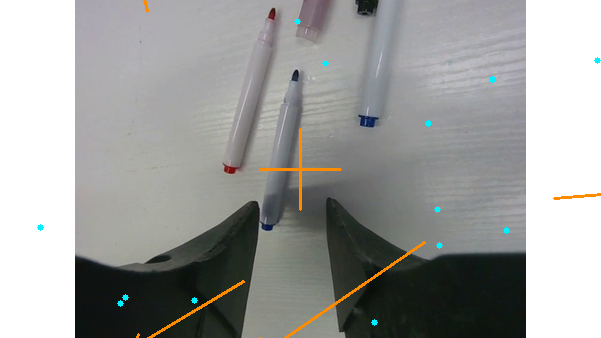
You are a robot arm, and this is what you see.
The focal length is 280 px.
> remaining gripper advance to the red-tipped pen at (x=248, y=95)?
47 millimetres
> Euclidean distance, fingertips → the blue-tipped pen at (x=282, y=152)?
30 millimetres
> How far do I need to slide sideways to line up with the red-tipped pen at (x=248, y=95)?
Left by 24 millimetres
